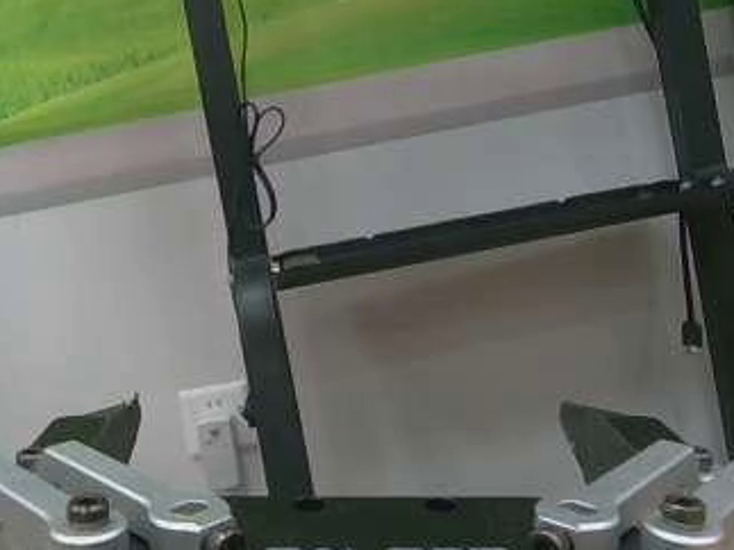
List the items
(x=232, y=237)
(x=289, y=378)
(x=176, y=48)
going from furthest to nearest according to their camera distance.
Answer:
(x=176, y=48) > (x=232, y=237) > (x=289, y=378)

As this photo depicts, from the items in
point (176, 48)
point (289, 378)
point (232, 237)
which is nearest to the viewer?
point (289, 378)

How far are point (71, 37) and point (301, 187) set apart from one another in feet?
1.109

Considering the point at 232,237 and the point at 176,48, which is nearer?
the point at 232,237

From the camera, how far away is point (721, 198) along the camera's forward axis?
0.857m

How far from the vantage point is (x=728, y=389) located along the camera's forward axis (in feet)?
3.444

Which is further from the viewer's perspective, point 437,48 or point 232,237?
point 437,48

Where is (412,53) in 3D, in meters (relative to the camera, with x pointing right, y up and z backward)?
(0.055, 0.275, -1.090)

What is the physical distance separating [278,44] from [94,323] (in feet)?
1.364

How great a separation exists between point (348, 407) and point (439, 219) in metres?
0.262

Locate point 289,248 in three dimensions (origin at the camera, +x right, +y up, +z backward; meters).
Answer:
(-0.097, 0.034, -1.104)

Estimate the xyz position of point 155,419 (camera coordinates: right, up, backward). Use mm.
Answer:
(-265, -180, -1111)

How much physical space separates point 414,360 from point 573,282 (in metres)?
0.222

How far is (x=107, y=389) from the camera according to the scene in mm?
1105

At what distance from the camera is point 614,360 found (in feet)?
3.773

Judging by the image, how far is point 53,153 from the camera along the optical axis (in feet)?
3.510

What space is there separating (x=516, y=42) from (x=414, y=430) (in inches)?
19.75

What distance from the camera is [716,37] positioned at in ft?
3.661

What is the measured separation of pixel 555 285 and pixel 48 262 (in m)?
0.633

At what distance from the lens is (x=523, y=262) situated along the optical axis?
1127mm

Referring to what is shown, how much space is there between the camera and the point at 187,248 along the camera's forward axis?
1095 mm

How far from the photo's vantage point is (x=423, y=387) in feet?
3.725
